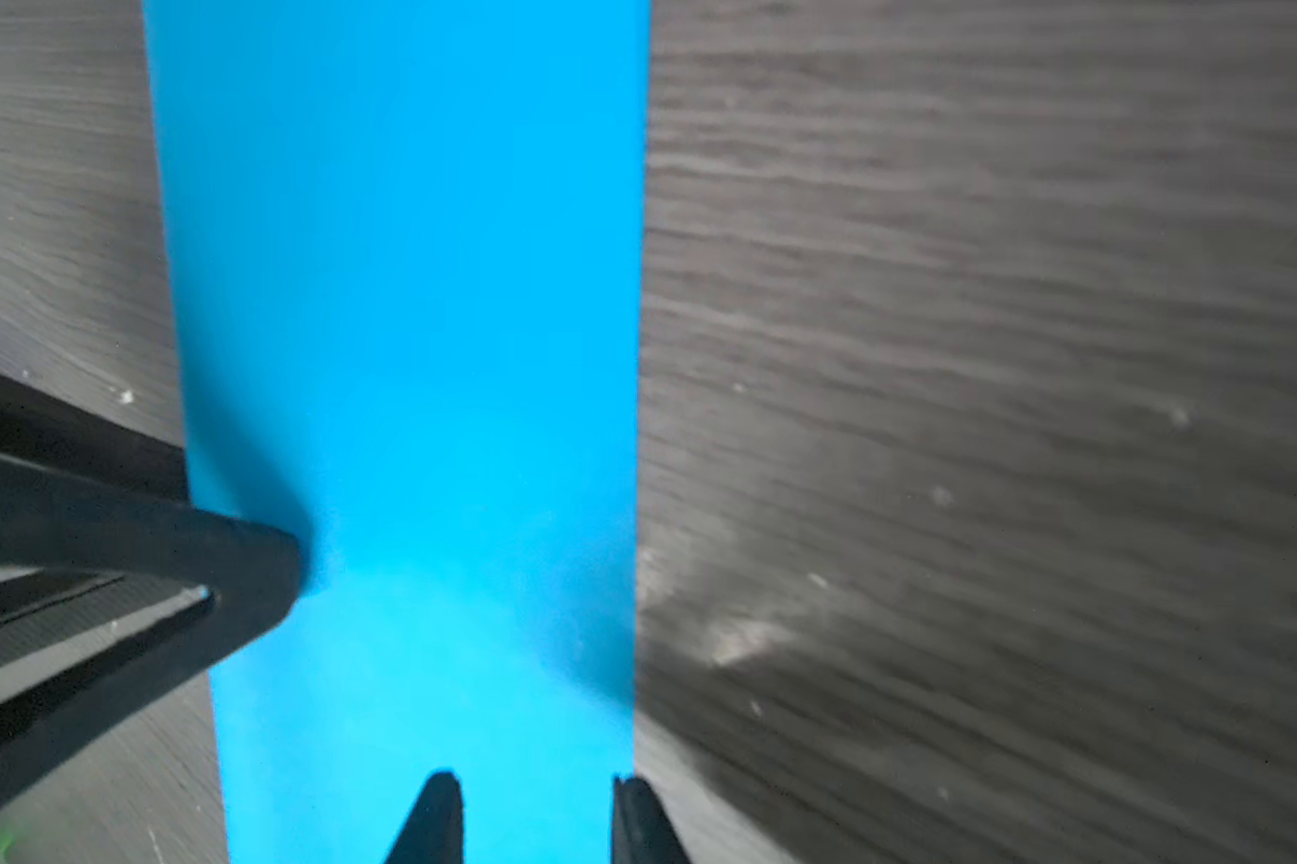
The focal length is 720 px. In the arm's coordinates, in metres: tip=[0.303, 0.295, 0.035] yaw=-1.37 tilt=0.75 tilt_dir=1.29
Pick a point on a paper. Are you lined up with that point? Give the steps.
Paper: at (413, 249)
Where the gripper would land if lowered vertically: (615, 738)
Error right in the image ~ -0.032 m
Error up in the image ~ 0.069 m
Image right, in the arm's axes = (cos(yaw), sin(yaw)) = (cos(-1.37), sin(-1.37)) = (0.199, -0.980)
Image up, in the arm's axes = (-sin(yaw), cos(yaw)) = (0.980, 0.199)
Move = error right * image right + error up * image up = -0.032 * (0.199, -0.980) + 0.069 * (0.980, 0.199) = (0.061, 0.045) m
New position = tip + move = (0.303, 0.295) + (0.061, 0.045) = (0.364, 0.340) m
Distance to move = sqrt(0.061**2 + 0.045**2) = 0.076 m
Lined up (within 0.02 m)? 0.076 >= 0.02, so no
